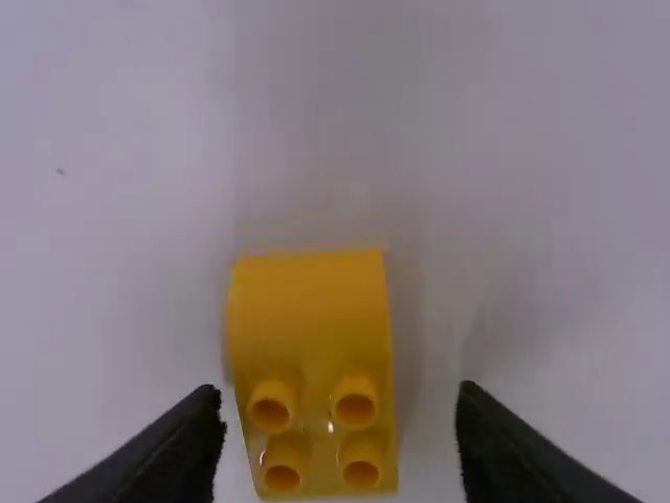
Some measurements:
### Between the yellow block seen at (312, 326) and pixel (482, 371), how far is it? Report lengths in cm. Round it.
Roughly 5 cm

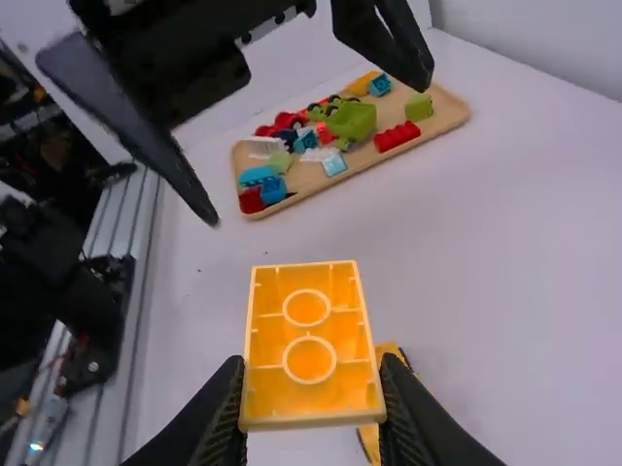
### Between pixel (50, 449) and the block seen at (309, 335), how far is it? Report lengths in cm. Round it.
Roughly 42 cm

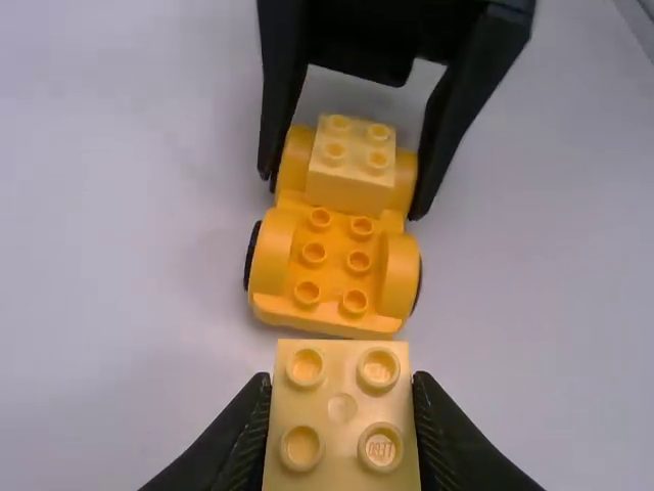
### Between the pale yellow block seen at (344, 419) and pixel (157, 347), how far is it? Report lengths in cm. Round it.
Roughly 8 cm

